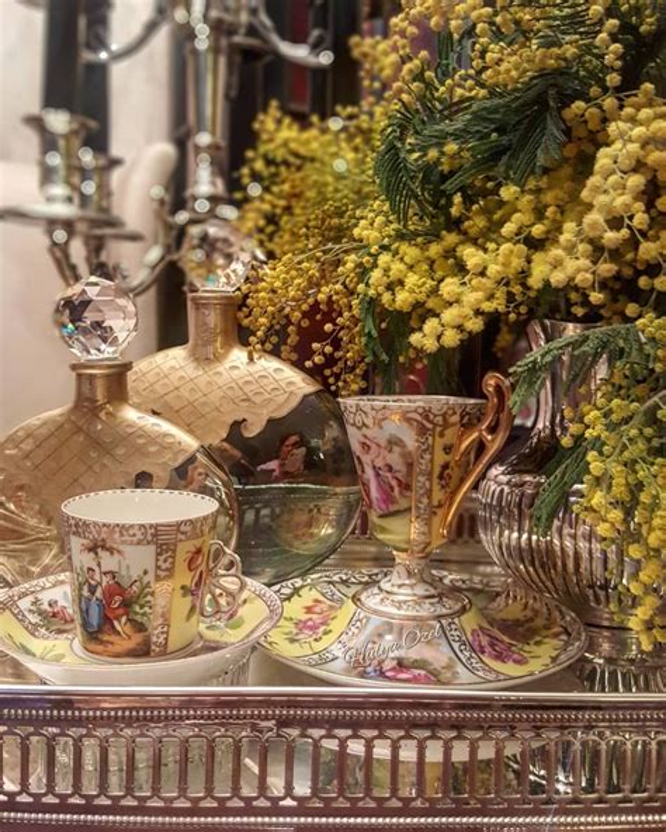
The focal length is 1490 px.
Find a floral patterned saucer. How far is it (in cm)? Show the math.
Location: (427, 645)
Endpoints: (273, 628), (582, 642)
Size in pixels = √((582 − 273)² + (642 − 628)²) = 309 px
Physical size ≈ 13.4 cm
Distance = focal length × physical size ÷ size in pixels = 1490 × 13.4 ÷ 309 = 64.6 cm
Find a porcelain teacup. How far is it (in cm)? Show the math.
Location: (146, 571)
Endpoints: (103, 492), (188, 647)
Size in pixels = √((188 − 103)² + (647 − 492)²) = 177 px
Physical size ≈ 7.0 cm
Distance = focal length × physical size ÷ size in pixels = 1490 × 7.0 ÷ 177 = 58.9 cm
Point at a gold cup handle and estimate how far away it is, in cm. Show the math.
Location: (489, 440)
Endpoints: (443, 538), (506, 380)
Size in pixels = √((506 − 443)² + (538 − 380)²) = 170 px
Physical size ≈ 7.4 cm
Distance = focal length × physical size ÷ size in pixels = 1490 × 7.4 ÷ 170 = 64.9 cm
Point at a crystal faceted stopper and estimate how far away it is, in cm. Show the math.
Location: (96, 318)
Endpoints: (79, 281), (113, 357)
Size in pixels = √((113 − 79)² + (357 − 281)²) = 83 px
Physical size ≈ 3.8 cm
Distance = focal length × physical size ÷ size in pixels = 1490 × 3.8 ÷ 83 = 68.2 cm
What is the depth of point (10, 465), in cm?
68.2
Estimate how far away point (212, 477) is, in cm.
69.1
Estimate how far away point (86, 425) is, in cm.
68.7
